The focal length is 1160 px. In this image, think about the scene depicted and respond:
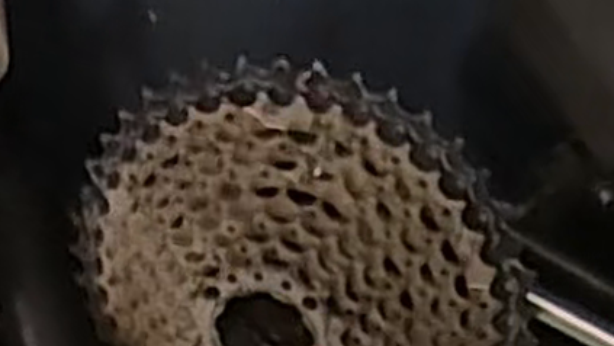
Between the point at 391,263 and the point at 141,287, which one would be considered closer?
the point at 391,263

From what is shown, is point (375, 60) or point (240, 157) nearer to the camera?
point (240, 157)

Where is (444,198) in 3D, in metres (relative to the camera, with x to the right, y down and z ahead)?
(0.043, 0.008, 0.364)

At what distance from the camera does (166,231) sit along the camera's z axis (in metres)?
0.39

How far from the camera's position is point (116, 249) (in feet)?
1.35

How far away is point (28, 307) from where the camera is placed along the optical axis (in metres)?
0.42

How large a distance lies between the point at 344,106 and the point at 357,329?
2.79 inches

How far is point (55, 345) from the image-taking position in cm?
42.1

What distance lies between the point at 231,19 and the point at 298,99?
8.2 cm

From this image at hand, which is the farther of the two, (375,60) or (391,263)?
(375,60)

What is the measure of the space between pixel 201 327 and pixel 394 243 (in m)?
0.07

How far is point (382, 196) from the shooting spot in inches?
14.40

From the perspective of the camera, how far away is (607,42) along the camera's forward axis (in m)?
0.26

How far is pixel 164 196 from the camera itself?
390 mm

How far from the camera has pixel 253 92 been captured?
37.3 centimetres

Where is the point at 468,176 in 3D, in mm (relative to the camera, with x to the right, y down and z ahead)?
(50, 1, 363)

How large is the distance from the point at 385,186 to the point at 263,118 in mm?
45

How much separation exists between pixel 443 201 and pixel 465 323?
0.04 metres

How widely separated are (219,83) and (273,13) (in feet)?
0.22

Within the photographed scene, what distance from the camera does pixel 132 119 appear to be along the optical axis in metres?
0.39

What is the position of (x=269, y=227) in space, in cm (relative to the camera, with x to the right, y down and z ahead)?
(-1.2, 1.7, 36.9)
